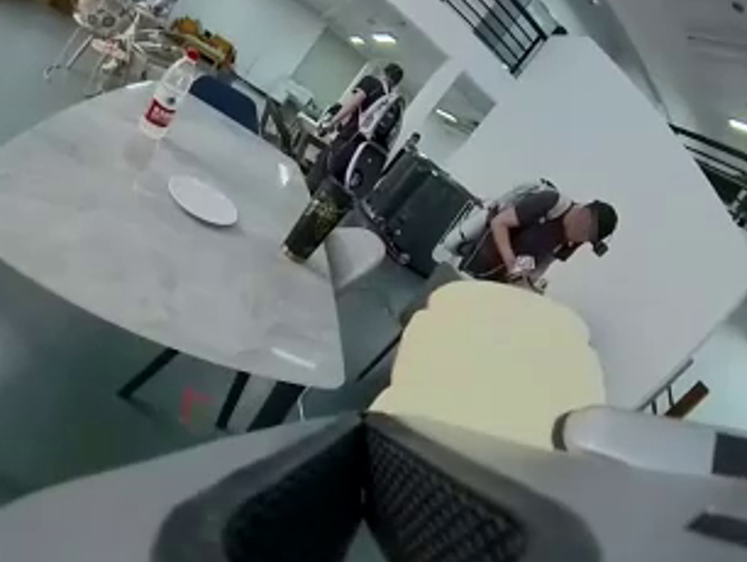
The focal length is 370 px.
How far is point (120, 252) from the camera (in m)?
0.46
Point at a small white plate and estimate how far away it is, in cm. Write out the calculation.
Pixel: (203, 201)
Opposite edges: (170, 180), (233, 222)
Span in the image = √((233 − 170)² + (222 − 180)²) = 76 px
True span ≈ 15.3 cm
Distance from the camera = focal length × true span / span in the image = 370 × 15.3 / 76 = 74.5 cm
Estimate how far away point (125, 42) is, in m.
2.47
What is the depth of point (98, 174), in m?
0.54
